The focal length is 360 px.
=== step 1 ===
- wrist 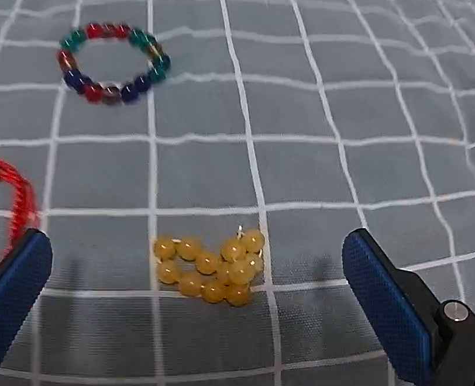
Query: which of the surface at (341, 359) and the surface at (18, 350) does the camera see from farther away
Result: the surface at (341, 359)
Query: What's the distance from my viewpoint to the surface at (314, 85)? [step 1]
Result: 19.3cm
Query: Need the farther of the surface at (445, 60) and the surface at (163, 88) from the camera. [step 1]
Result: the surface at (445, 60)
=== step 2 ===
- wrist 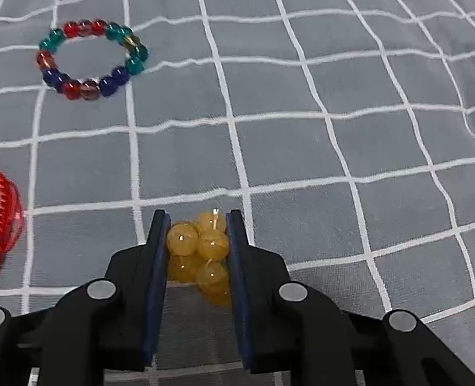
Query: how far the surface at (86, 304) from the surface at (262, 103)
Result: 13.0cm
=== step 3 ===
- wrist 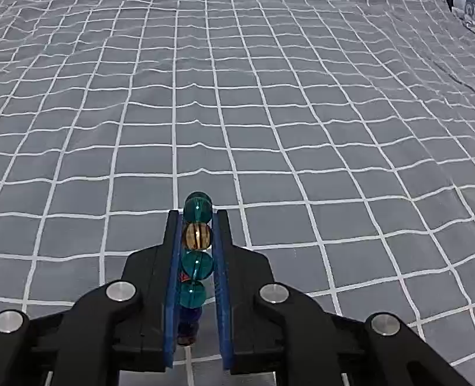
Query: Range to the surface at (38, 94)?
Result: 35.4cm
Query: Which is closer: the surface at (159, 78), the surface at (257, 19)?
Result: the surface at (159, 78)
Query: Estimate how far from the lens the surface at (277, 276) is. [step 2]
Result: 9.0cm
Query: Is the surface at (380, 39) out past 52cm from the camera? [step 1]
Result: no
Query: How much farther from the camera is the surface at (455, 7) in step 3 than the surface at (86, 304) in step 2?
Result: 57.9cm
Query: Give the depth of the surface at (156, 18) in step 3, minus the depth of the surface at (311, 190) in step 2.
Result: 36.0cm
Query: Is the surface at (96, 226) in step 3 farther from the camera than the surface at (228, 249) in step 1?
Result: yes
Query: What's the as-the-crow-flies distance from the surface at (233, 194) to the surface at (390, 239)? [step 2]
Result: 7.3cm
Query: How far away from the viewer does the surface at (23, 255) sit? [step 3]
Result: 21.2cm
